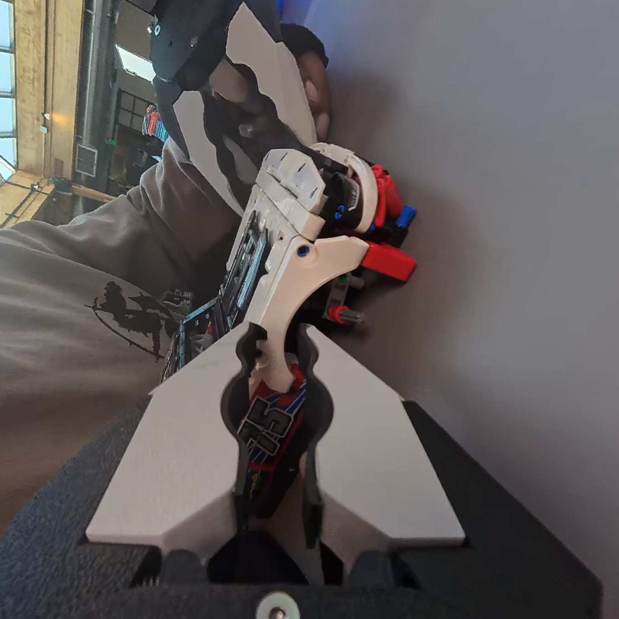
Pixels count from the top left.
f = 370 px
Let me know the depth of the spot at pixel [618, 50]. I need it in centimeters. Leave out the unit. 10.8
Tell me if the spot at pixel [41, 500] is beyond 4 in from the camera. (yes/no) No.
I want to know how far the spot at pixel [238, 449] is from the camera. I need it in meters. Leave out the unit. 0.075
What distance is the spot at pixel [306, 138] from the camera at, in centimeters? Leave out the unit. 22.0
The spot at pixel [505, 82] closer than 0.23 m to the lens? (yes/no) Yes.
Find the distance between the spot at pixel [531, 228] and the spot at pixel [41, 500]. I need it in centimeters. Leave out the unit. 13.5
